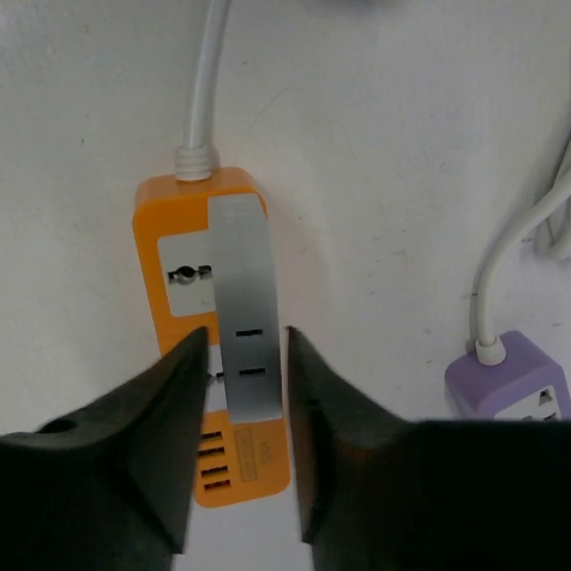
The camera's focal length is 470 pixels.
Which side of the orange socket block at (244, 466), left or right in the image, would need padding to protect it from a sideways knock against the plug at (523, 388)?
Right.
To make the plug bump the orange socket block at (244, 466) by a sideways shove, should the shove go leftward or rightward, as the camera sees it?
Leftward.
